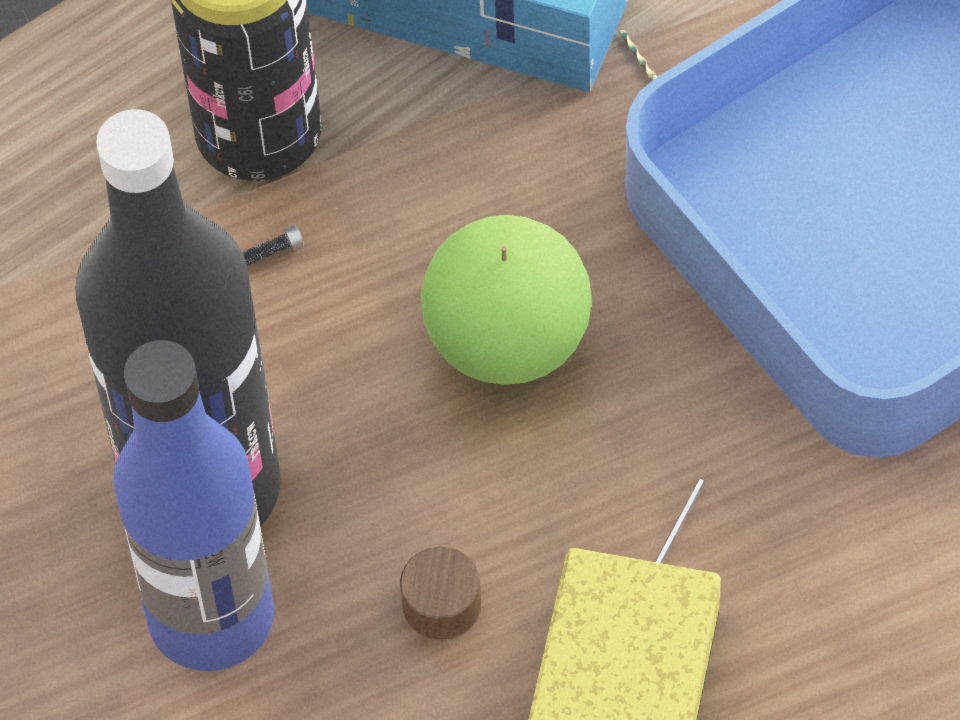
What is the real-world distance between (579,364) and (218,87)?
0.220 meters

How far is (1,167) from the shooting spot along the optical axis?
191.9 centimetres

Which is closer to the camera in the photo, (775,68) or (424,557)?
(424,557)

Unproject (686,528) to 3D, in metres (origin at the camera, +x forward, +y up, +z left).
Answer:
(1.806, -0.080, -0.098)

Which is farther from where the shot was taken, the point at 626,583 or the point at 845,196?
the point at 845,196

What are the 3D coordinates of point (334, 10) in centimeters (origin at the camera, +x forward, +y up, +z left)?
(194.8, 17.9, 7.4)

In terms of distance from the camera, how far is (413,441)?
183.3 centimetres

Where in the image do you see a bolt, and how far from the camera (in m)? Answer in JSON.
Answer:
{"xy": [275, 245], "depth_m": 1.880}

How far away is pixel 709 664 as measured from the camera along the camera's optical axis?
1770 millimetres

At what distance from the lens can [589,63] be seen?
1906 millimetres

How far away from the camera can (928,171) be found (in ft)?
6.223

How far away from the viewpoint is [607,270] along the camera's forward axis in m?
1.878

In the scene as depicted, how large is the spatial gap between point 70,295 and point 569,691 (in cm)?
34.1

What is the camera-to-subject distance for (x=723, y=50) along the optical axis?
6.149 feet

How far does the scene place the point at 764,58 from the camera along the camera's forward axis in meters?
1.907

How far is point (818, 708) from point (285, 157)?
0.388 metres

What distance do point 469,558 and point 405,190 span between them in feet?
0.729

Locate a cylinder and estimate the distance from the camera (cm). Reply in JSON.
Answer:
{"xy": [440, 593], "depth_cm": 176.5}

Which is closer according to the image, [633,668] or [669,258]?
[633,668]
